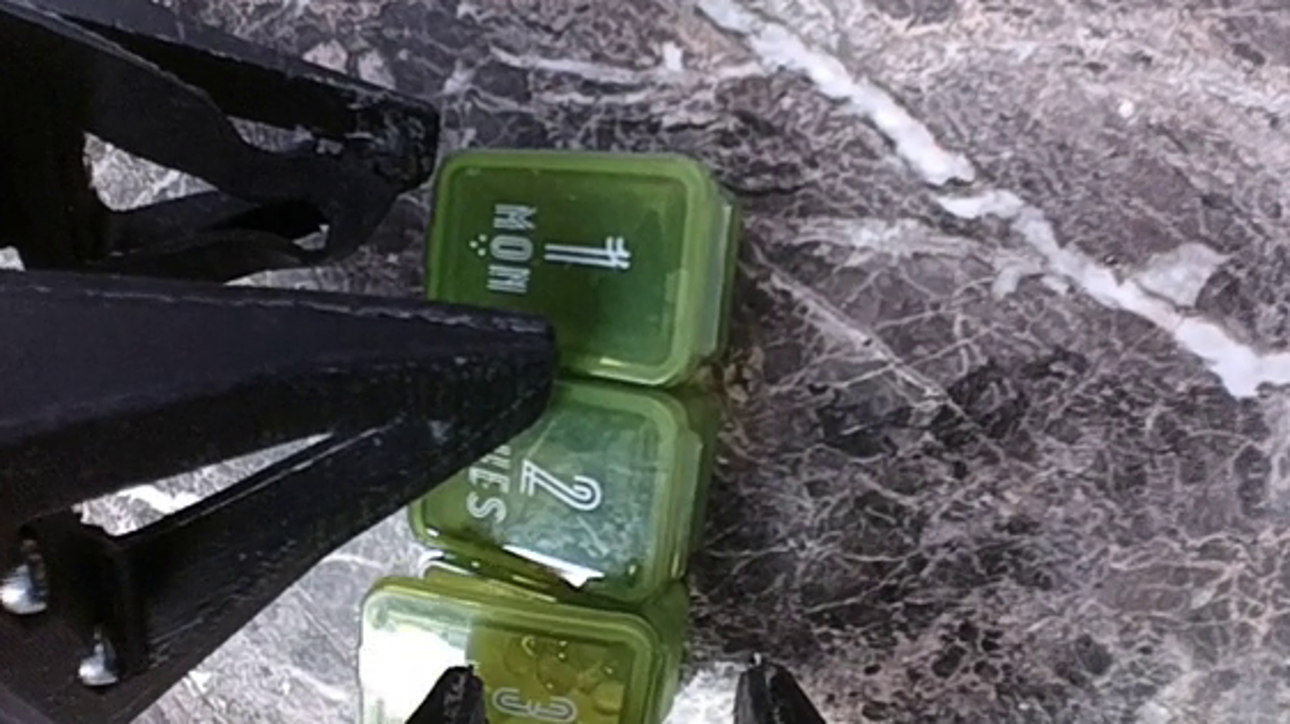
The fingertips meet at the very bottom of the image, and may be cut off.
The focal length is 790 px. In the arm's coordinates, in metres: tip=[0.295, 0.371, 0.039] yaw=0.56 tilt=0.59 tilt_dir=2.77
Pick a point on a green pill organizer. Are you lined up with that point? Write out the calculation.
Green pill organizer: at (610, 244)
Where the gripper would land: (616, 700)
Offset right in the picture: about -0.001 m
Offset up in the picture: about 0.059 m
Picture right, in the arm's axes = (cos(yaw), sin(yaw)) = (cos(0.56), sin(0.56)) = (0.847, 0.531)
Picture up, in the arm's axes = (-sin(yaw), cos(yaw)) = (-0.531, 0.847)
Move = offset right * picture right + offset up * picture up = -0.001 * (0.847, 0.531) + 0.059 * (-0.531, 0.847) = (-0.032, 0.049) m
New position = tip + move = (0.295, 0.371) + (-0.032, 0.049) = (0.263, 0.420) m
Distance to move = sqrt((-0.032)^2 + 0.049^2) = 0.059 m
Lined up (within 0.02 m)? 0.059 >= 0.02, so no
